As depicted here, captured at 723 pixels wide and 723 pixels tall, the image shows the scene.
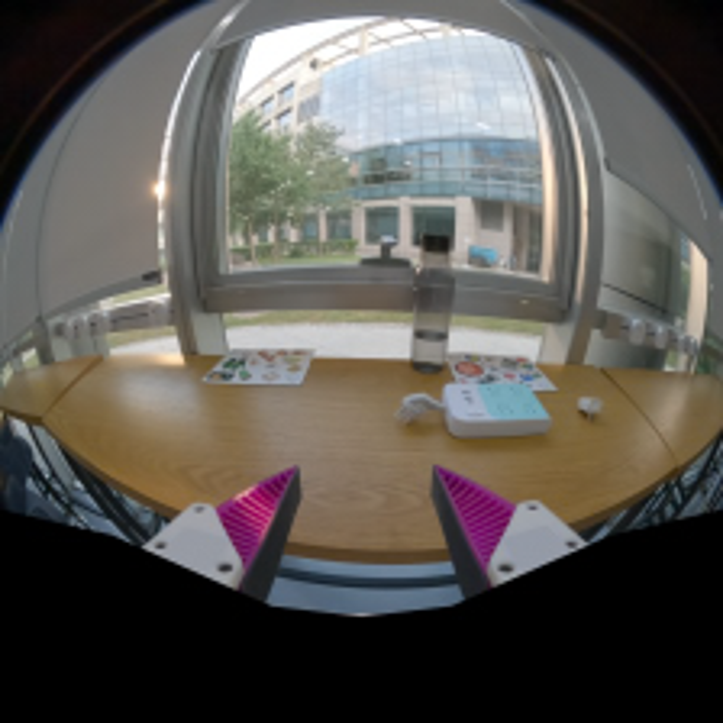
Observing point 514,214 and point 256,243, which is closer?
point 514,214

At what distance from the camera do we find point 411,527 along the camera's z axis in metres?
0.237

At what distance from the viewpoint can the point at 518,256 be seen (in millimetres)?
563

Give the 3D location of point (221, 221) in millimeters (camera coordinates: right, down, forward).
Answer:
(-344, -341, 565)

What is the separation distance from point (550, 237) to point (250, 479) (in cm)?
75.7

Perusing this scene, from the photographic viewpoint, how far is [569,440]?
32.2cm

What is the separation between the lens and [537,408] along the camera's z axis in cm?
35.3

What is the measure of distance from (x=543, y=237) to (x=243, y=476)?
2.516 ft

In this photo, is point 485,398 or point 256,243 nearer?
point 485,398

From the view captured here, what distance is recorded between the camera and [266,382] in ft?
1.609

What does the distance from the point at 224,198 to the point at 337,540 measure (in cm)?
72.9

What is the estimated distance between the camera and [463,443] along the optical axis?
0.344m

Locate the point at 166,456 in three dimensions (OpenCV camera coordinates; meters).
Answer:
(-0.270, 0.132, 0.301)

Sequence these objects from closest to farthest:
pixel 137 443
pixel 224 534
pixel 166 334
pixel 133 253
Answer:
pixel 224 534, pixel 137 443, pixel 133 253, pixel 166 334

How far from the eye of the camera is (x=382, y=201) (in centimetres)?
55.1

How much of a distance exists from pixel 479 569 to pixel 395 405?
0.365m

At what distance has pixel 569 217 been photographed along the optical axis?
17.60 inches

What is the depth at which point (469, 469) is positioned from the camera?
0.986 feet

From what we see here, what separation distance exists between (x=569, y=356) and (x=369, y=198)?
1.944ft

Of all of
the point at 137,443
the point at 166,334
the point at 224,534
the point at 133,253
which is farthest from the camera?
the point at 166,334

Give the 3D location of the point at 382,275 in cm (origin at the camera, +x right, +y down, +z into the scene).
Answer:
(4.3, -18.0, 58.2)

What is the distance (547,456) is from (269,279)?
0.639 meters

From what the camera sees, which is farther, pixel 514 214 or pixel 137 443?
pixel 514 214
